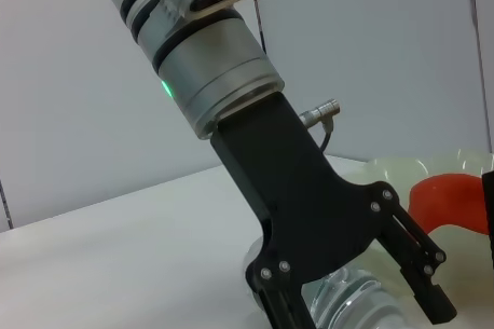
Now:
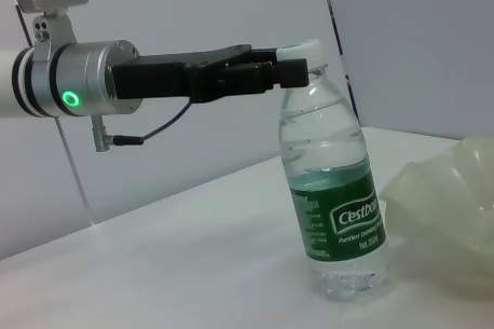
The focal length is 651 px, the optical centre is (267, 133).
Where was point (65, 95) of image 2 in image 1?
moved
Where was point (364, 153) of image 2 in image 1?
hidden
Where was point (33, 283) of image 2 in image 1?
out of view
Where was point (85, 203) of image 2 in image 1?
[4, 207]
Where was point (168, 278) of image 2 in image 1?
[89, 278]
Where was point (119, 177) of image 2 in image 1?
[41, 182]
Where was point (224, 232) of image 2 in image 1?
[147, 237]
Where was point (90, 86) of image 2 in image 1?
moved
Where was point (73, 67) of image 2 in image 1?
moved
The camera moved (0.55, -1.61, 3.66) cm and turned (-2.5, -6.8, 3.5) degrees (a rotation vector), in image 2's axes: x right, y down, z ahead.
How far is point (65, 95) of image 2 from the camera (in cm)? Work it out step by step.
Same point in image 1: it moved, so can't triangulate
Depth ≈ 47.5 cm
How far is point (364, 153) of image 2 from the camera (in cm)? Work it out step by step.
Same point in image 1: hidden, so can't triangulate
Depth ≈ 44.9 cm
